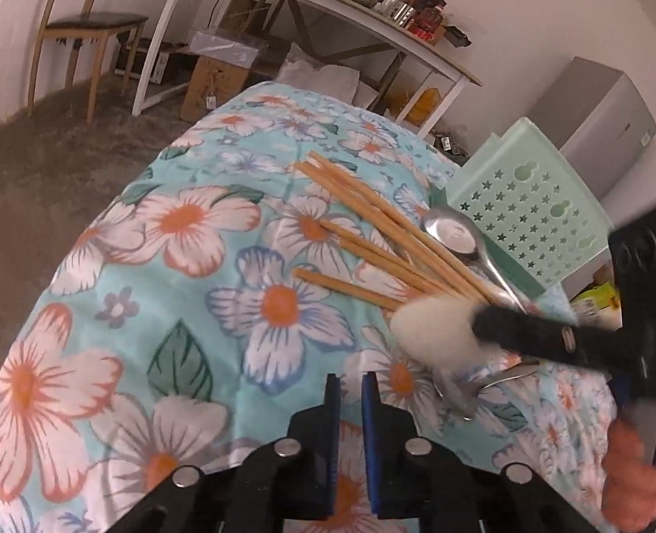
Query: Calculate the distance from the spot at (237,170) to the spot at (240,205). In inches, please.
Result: It's about 2.2 in.
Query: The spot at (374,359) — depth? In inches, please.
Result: 5.9 in.
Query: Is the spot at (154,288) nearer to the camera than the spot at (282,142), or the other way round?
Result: The closer one is the spot at (154,288).
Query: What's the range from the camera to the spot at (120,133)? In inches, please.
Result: Looks like 39.2 in.
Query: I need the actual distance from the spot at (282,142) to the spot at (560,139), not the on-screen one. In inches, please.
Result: About 85.8 in.
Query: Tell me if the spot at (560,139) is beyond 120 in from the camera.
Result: No
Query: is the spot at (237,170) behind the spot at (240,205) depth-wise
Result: Yes
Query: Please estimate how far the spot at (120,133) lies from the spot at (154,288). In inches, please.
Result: They're about 49.7 in apart.
